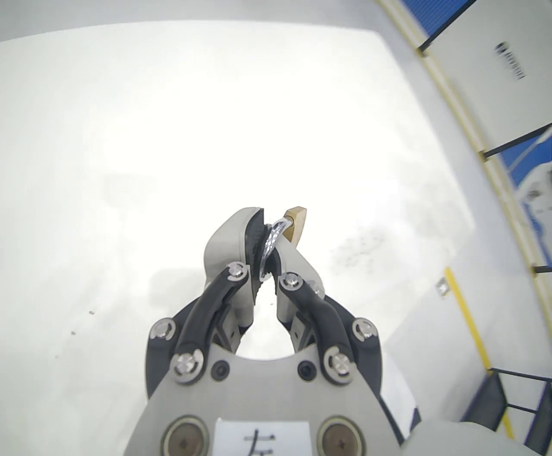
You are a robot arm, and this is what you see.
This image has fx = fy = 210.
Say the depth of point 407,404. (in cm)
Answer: Looks like 71.4 centimetres.
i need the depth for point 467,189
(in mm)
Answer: It's roughly 1996 millimetres from the lens.
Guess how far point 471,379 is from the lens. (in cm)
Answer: Approximately 147.3 centimetres.
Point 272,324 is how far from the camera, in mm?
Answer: It's about 261 millimetres away.
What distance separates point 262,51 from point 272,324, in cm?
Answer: roughly 43.2 centimetres
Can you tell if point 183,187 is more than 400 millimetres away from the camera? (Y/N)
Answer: N
